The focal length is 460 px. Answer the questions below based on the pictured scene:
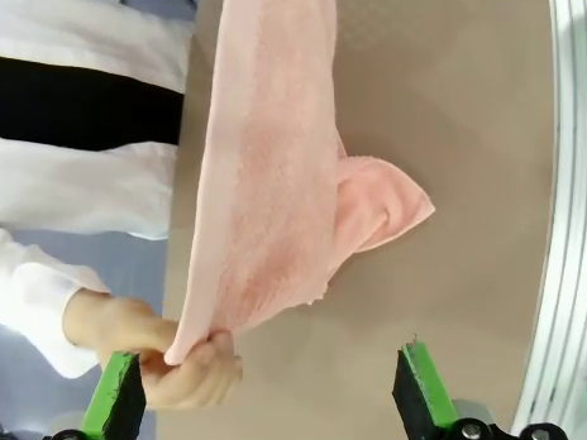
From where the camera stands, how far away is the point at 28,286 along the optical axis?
0.39 m

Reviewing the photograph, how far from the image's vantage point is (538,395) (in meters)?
0.67

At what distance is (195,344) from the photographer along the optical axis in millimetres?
296

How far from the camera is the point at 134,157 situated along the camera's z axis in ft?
2.22

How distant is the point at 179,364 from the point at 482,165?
18.83 inches

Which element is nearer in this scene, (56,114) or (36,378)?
(56,114)

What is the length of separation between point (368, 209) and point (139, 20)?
473 millimetres

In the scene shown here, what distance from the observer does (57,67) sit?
53.8 cm

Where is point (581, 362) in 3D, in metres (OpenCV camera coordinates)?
(0.488, 0.235, 0.643)

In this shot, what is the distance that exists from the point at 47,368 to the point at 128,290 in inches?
32.36

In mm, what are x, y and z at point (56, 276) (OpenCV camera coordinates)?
(-224, 53, 393)

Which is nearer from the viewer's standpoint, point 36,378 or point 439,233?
point 439,233

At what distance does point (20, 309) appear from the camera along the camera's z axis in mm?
385

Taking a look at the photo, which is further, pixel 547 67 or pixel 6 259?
pixel 547 67

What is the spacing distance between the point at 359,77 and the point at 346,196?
182 mm

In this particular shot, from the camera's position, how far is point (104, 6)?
607mm

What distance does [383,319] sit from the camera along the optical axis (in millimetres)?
635

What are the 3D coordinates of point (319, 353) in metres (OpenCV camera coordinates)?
(0.040, 0.200, 0.669)

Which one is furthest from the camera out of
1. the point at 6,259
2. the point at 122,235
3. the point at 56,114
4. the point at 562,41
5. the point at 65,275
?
the point at 122,235

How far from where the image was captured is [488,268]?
0.58 metres

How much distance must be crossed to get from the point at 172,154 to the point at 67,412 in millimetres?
2028

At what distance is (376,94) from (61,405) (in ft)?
7.71

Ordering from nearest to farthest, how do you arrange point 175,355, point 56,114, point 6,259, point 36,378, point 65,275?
1. point 175,355
2. point 65,275
3. point 6,259
4. point 56,114
5. point 36,378
